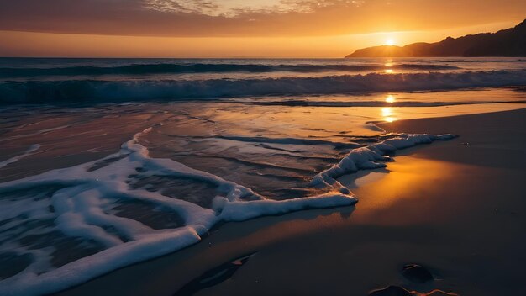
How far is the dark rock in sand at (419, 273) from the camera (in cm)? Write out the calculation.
Opposite edges: (401, 268), (433, 277)
Physical size: about 18.9 cm
Size in pixels = sqrt((433 - 401)^2 + (277 - 268)^2) = 33 px
Focal length: about 370 px
Distance = focal length * physical size / size in pixels = 370 * 18.9 / 33 = 211.9 cm
